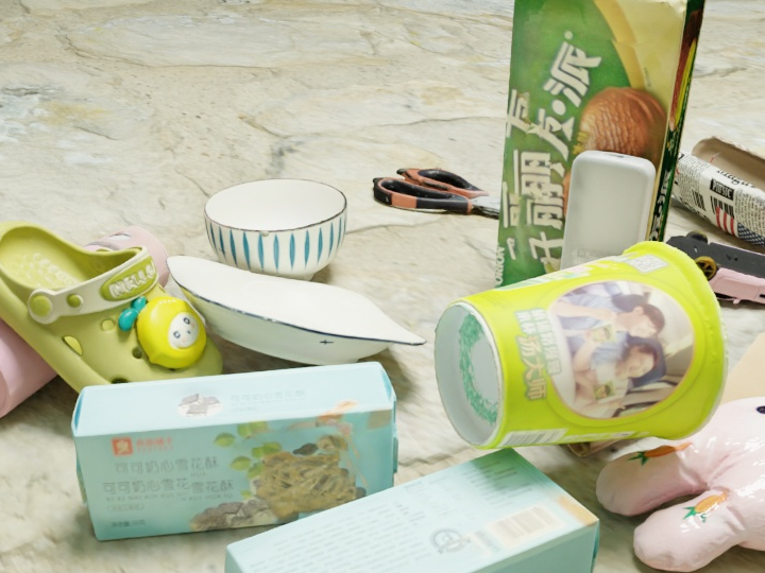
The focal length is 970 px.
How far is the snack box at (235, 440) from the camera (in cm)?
54.9
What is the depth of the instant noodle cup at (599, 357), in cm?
52.3
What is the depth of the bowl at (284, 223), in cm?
79.8
